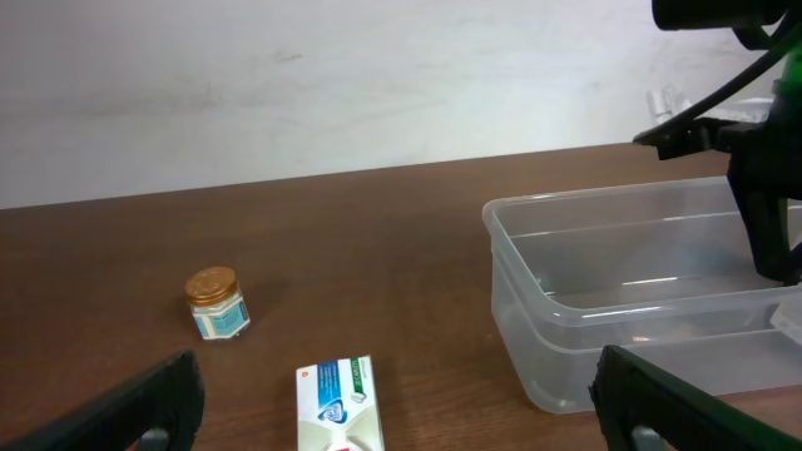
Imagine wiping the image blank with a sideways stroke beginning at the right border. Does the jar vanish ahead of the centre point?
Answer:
no
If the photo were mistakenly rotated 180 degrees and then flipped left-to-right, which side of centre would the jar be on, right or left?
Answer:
left
